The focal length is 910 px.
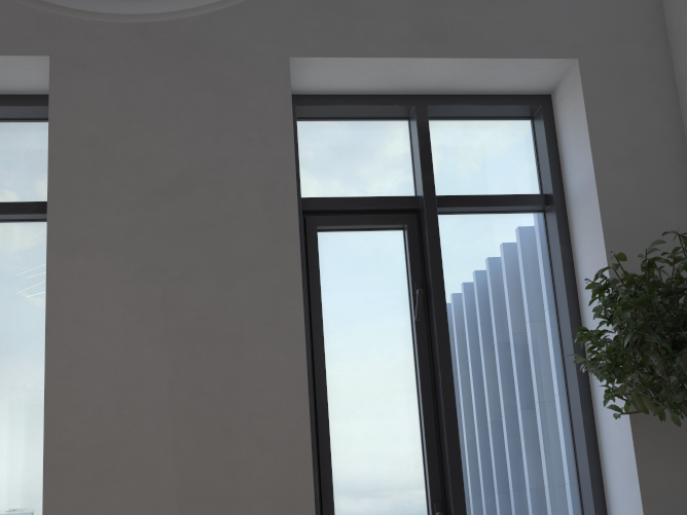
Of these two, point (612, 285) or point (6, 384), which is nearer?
point (612, 285)

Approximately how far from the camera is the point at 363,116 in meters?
4.44

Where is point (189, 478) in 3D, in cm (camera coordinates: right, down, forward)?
(-58, 83, 338)

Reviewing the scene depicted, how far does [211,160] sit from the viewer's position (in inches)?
149

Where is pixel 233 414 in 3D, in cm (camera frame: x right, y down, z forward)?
(-42, 60, 348)

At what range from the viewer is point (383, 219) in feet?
13.9

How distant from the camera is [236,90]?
388 centimetres

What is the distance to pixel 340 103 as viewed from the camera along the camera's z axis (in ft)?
14.1

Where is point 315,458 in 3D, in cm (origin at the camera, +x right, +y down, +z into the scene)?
(-12, 85, 380)

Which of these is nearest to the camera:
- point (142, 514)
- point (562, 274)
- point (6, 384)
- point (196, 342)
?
point (142, 514)

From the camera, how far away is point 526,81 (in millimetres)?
4332

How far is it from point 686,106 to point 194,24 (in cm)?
219

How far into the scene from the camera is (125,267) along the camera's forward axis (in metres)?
3.59

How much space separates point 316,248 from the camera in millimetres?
4162

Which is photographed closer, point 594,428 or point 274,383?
point 274,383

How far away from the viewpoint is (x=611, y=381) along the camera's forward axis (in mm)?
3244

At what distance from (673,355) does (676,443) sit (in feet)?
2.43

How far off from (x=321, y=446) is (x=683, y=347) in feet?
5.04

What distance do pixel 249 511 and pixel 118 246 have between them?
116 cm

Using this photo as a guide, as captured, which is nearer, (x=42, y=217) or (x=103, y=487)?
(x=103, y=487)

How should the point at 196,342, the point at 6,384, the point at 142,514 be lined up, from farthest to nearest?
the point at 6,384 > the point at 196,342 > the point at 142,514

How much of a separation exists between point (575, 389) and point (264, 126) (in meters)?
1.80

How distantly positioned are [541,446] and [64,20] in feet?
9.12
